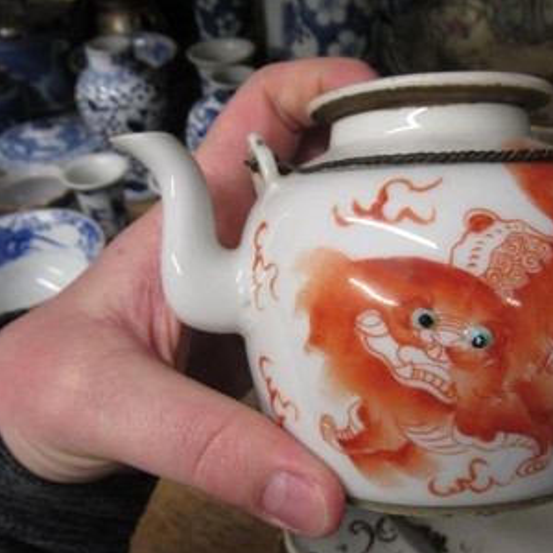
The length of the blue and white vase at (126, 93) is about 10.2 cm.
